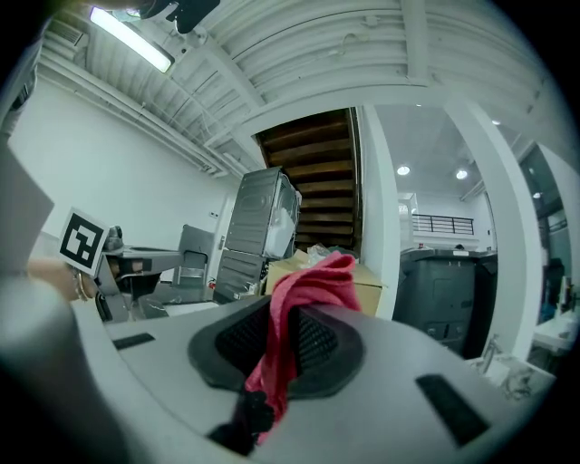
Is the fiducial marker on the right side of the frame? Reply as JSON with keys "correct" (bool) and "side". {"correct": false, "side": "left"}
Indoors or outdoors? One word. Indoors
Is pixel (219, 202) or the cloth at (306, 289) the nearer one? Out of pixel (219, 202) and the cloth at (306, 289), closest to the camera is the cloth at (306, 289).
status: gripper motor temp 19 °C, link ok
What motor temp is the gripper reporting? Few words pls 19 °C
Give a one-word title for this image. Workshop
